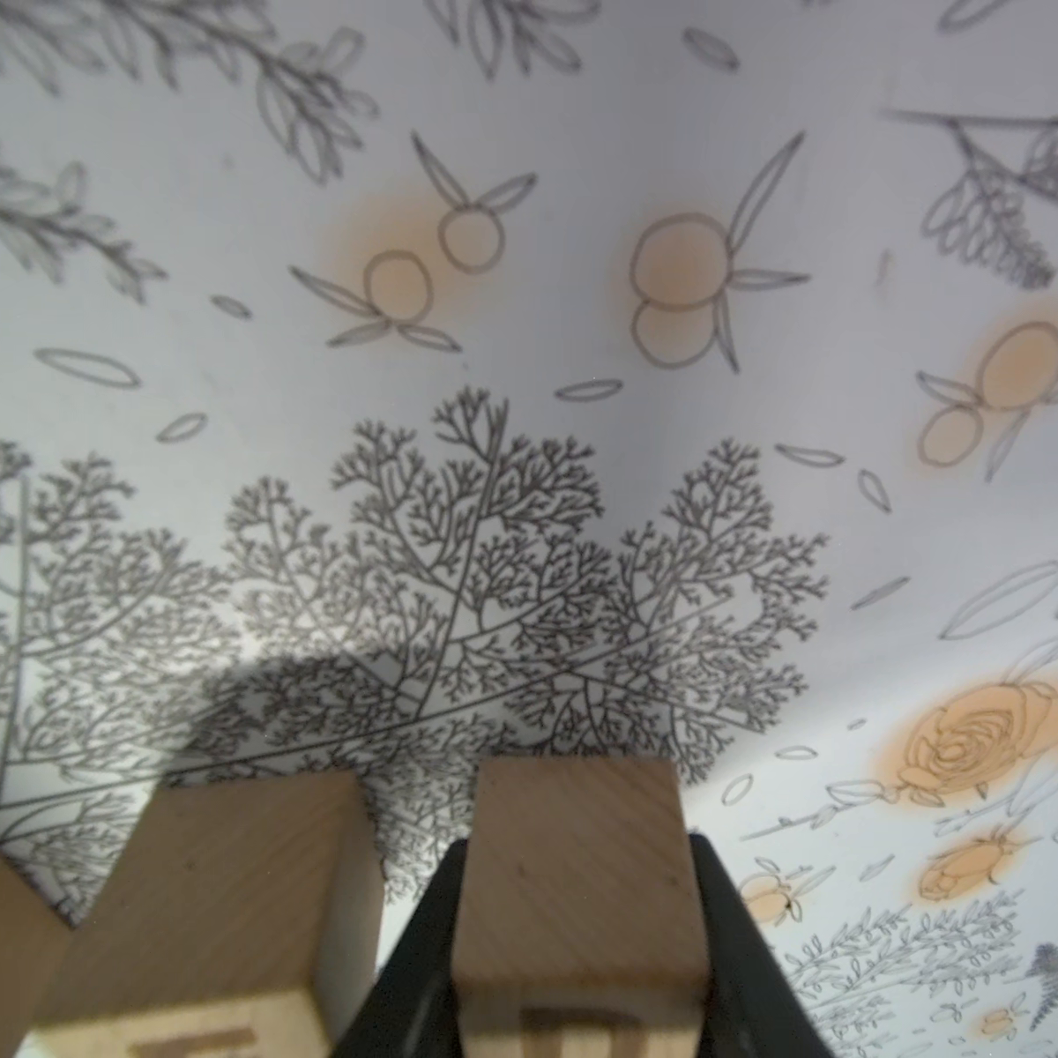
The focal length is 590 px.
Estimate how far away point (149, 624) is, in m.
0.075
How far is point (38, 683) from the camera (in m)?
0.077
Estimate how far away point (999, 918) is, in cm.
13.8
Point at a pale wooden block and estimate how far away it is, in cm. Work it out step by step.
Pixel: (577, 945)
Edge pixels: (458, 908), (701, 908)
Apparent size = 701 − 458 = 243 px
Physical size ≈ 3.0 cm
Depth = focal length × physical size ÷ apparent size = 590 × 3.0 ÷ 243 = 7.3 cm
